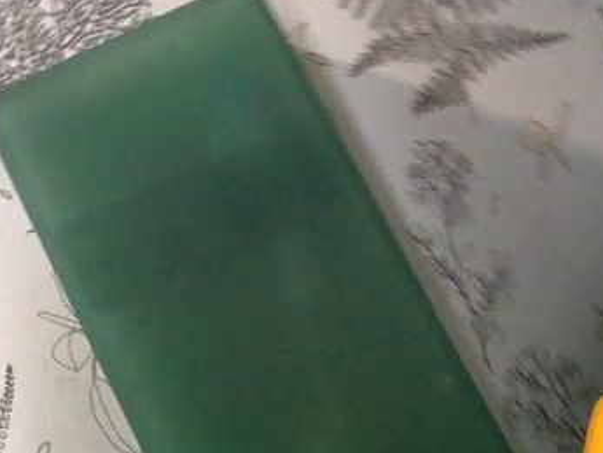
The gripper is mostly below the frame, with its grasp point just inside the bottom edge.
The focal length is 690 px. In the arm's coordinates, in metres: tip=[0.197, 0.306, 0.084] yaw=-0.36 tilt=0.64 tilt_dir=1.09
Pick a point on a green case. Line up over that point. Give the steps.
Green case: pixel (236, 282)
Where the gripper would land: (225, 391)
Error right in the image ~ 0.003 m
Error up in the image ~ 0.024 m
Image right, in the arm's axes = (cos(yaw), sin(yaw)) = (cos(-0.36), sin(-0.36)) = (0.936, -0.352)
Image up, in the arm's axes = (-sin(yaw), cos(yaw)) = (0.352, 0.936)
Move = error right * image right + error up * image up = 0.003 * (0.936, -0.352) + 0.024 * (0.352, 0.936) = (0.011, 0.021) m
Target = tip + move = (0.197, 0.306) + (0.011, 0.021) = (0.208, 0.327) m
Length of the move = sqrt(0.011**2 + 0.021**2) = 0.024 m
Lined up before moving (within 0.02 m)? 0.024 >= 0.02, so no
